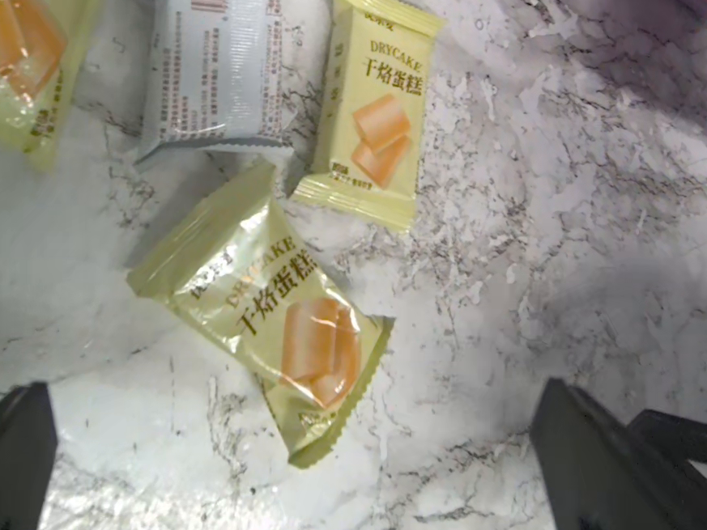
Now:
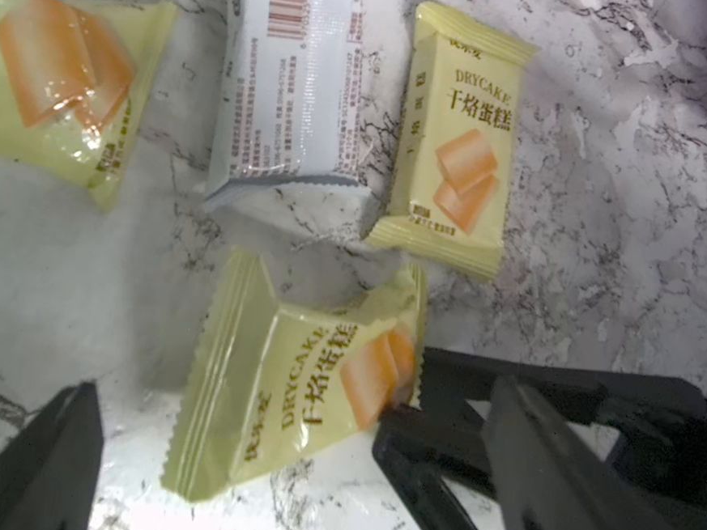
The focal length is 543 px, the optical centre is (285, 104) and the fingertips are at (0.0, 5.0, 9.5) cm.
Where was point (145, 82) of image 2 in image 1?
[76, 54]
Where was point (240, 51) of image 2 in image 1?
[165, 24]
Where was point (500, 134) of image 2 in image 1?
[412, 99]
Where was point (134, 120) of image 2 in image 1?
[66, 90]
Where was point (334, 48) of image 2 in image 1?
[254, 21]
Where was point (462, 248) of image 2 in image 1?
[379, 202]
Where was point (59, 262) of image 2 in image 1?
out of view
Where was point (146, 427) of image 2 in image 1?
[88, 372]
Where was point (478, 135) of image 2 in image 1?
[392, 100]
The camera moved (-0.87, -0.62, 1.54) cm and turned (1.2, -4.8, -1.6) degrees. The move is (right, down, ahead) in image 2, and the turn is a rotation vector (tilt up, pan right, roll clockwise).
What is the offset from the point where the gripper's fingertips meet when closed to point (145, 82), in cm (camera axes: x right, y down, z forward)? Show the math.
In image 1: (76, 54)
Lens distortion: small
Without the rotation = (76, 54) rotated by (-1.2, 4.8, 1.6) degrees = (128, 62)
Shift in y = 62 - 82 = -20 px
Pixels from centre = 62 - 104 = -42 px
Depth = (focal length · move down - pixels from centre · move ahead) / shift = (543 · (-0.62) - (-42) · 1.54) / (-20) = (-336.66 - (-64.68)) / (-20) = -271.98 / (-20) = 13.6 cm
Right of the camera = (x - centre x) · depth / focal length = (145 - 285) · 13.6 / 543 = -3.5 cm
Down from the camera = (y - centre y) · depth / focal length = (82 - 104) · 13.6 / 543 = -0.6 cm
Offset = (right, down, depth) - fingertips = (-3.5, -0.6, 13.6) - (0.0, 5.0, 9.5) = (-3.5, -5.6, 4.1) cm
Between the fingers? no
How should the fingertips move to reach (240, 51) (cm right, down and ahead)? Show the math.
In image 1: (165, 24)
Lens distortion: small
Without the rotation = (165, 24) rotated by (-1.2, 4.8, 1.6) degrees = (214, 34)
Shift in x = 214 - 240 = -26 px
Pixels from centre = 214 - 285 = -71 px
Depth = (focal length · move right - pixels from centre · move ahead) / shift = (543 · (-0.87) - (-71) · 1.54) / (-26) = (-472.41 - (-109.34)) / (-26) = -363.07 / (-26) = 14.0 cm
Right of the camera = (x - centre x) · depth / focal length = (240 - 285) · 14.0 / 543 = -1.2 cm
Down from the camera = (y - centre y) · depth / focal length = (51 - 104) · 14.0 / 543 = -1.4 cm
Offset = (right, down, depth) - fingertips = (-1.2, -1.4, 14.0) - (0.0, 5.0, 9.5) = (-1.2, -6.4, 4.5) cm
Between the fingers? no
